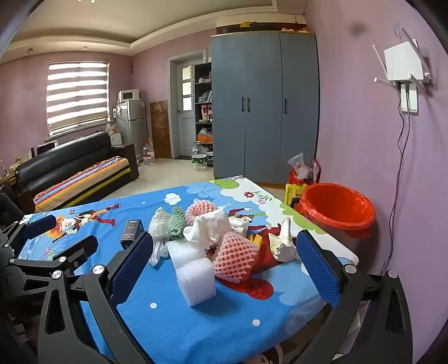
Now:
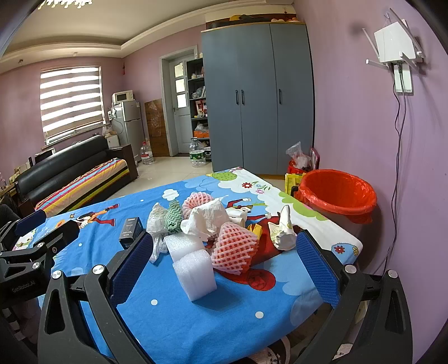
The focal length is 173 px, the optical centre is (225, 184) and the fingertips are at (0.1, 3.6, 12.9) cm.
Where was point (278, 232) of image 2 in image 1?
[278, 244]
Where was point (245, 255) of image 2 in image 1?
[246, 264]
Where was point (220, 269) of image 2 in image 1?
[220, 277]
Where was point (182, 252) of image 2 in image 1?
[184, 259]
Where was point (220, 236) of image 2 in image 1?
[223, 245]
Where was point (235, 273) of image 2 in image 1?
[235, 282]
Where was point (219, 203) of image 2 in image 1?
[223, 212]
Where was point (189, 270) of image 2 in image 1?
[192, 277]
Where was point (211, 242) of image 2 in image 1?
[212, 250]
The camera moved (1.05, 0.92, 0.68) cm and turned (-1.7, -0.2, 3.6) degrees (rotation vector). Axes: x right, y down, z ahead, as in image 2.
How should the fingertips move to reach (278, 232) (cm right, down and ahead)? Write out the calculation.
In image 1: (278, 244)
Lens distortion: small
Corrected for the turn = (278, 244) rotated by (1.7, 0.2, -3.6) degrees = (282, 235)
Disparity in x = 282 - 278 = 4 px, too small to triangulate
Depth by eye: about 31.4 cm
Right of the camera: about 10.3 cm
Down from the camera: about 9.3 cm
From the fingertips = (right, down, depth) - fingertips = (10.3, 9.3, 31.4) - (0.1, 3.6, 12.9) = (10.2, 5.7, 18.5) cm
Would the fingertips close on that exact spot? no
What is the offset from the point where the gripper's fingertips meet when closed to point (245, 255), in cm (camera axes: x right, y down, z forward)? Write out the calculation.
In image 1: (246, 264)
Lens distortion: small
Corrected for the turn = (246, 264) rotated by (1.7, 0.2, -3.6) degrees = (251, 256)
Disparity in x = 251 - 245 = 6 px, too small to triangulate
Depth by eye: about 26.2 cm
Right of the camera: about 3.2 cm
Down from the camera: about 11.4 cm
From the fingertips = (right, down, depth) - fingertips = (3.2, 11.4, 26.2) - (0.1, 3.6, 12.9) = (3.1, 7.8, 13.3) cm
Would the fingertips close on that exact spot? no
